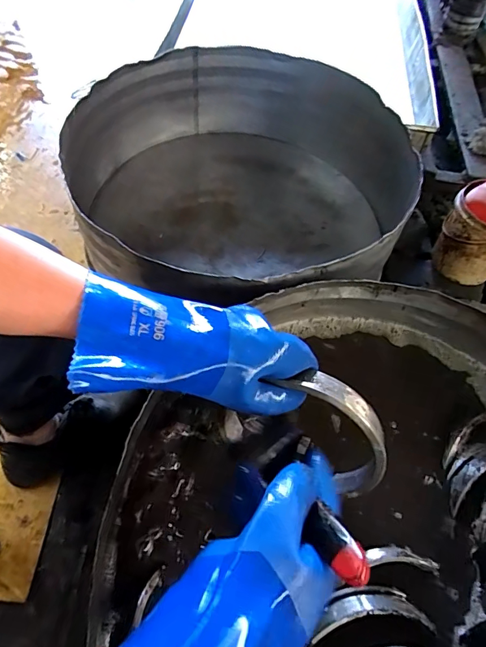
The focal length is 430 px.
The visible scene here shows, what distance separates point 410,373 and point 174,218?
541 mm

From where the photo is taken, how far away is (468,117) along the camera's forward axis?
4.046 ft

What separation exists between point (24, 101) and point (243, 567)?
1523 mm

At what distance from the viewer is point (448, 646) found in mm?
415

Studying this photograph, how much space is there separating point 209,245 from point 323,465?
0.547 meters

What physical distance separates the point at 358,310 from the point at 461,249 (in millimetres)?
471

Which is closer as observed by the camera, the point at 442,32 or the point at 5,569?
the point at 5,569

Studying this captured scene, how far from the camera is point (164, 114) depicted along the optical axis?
91.0 cm

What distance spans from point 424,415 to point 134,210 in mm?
647

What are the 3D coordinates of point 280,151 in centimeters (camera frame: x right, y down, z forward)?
(8.7, -40.6, 100.3)

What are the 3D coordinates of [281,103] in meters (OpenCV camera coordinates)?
(0.085, -0.483, 0.933)

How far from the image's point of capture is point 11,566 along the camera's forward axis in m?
0.683

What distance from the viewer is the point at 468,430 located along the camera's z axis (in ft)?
1.736

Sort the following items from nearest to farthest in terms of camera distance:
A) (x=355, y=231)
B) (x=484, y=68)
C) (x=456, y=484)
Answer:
(x=456, y=484)
(x=355, y=231)
(x=484, y=68)

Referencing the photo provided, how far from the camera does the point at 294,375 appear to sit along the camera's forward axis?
398 millimetres

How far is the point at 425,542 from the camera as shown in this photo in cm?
46.1

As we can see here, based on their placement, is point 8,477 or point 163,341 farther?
point 8,477

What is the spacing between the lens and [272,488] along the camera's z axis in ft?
1.028

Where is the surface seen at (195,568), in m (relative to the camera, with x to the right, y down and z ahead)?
(-0.032, 0.165, 0.287)

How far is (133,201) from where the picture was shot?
0.869m

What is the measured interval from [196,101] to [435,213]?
655mm

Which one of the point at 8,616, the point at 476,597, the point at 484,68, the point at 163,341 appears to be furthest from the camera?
the point at 484,68

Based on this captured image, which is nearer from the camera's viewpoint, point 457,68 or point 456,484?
point 456,484
